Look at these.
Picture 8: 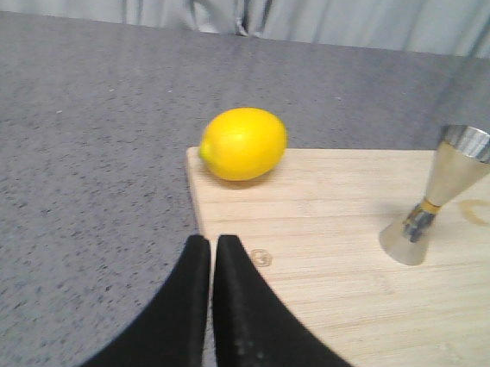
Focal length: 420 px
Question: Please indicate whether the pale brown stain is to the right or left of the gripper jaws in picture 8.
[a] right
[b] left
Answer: a

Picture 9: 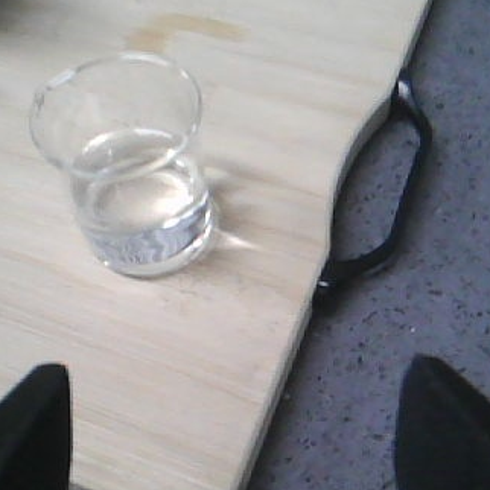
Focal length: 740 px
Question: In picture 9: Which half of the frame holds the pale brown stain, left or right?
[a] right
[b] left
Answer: b

